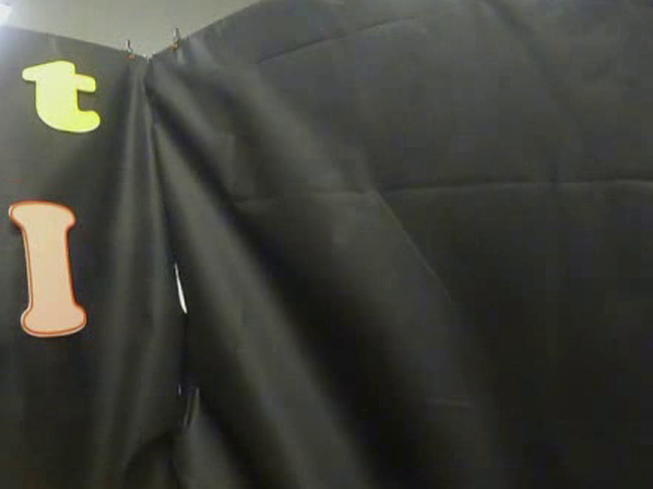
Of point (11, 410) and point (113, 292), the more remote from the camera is point (113, 292).
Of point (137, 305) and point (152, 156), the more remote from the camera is point (152, 156).
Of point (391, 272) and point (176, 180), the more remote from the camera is point (176, 180).
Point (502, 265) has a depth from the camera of 67.3 cm.
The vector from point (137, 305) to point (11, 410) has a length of 39.0 cm.
